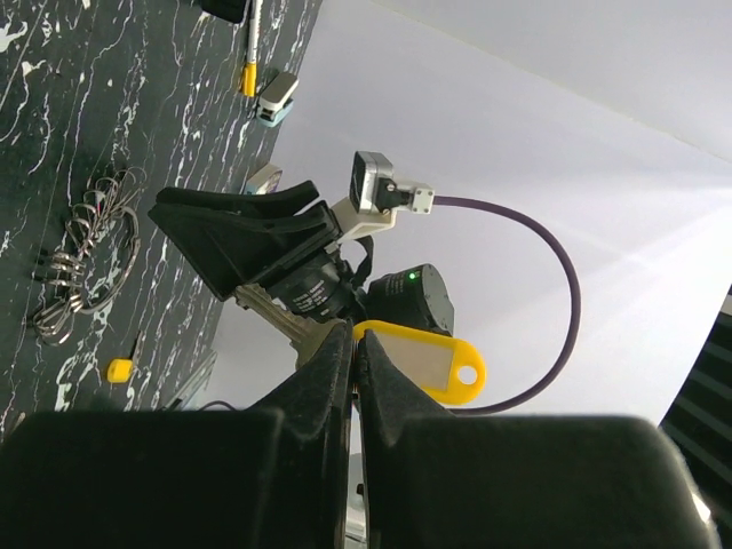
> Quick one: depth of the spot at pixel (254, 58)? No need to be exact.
approx. 48cm
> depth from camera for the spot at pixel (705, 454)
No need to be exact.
approx. 190cm
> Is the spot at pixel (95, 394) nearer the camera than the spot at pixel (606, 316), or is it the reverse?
the spot at pixel (95, 394)
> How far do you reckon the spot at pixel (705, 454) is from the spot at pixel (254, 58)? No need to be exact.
approx. 236cm
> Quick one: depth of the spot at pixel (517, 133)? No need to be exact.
approx. 85cm
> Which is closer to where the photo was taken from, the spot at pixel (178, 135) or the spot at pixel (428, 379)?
the spot at pixel (428, 379)
